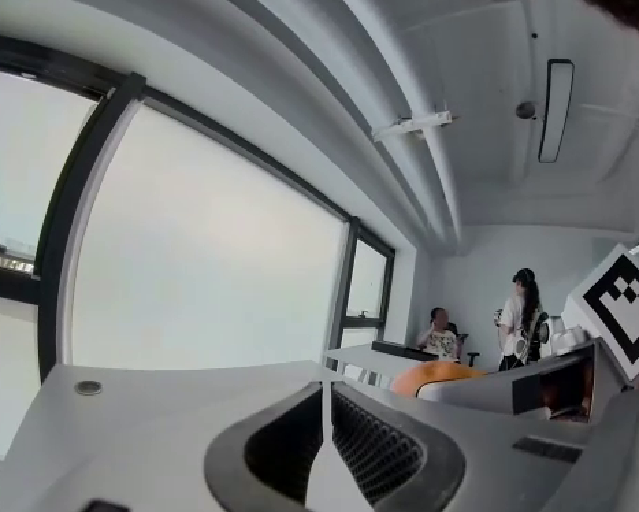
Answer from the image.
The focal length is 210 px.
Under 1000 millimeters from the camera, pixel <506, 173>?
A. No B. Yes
A.
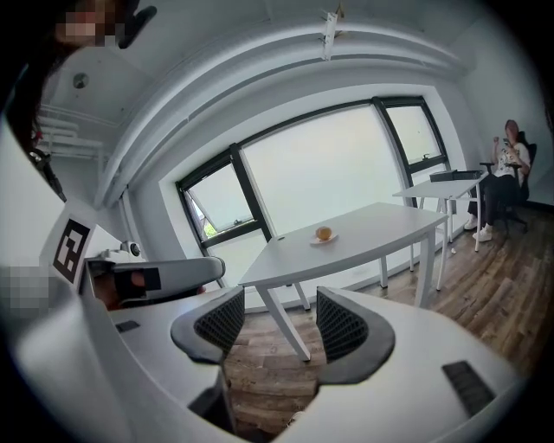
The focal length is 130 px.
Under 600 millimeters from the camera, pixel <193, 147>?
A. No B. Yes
A.
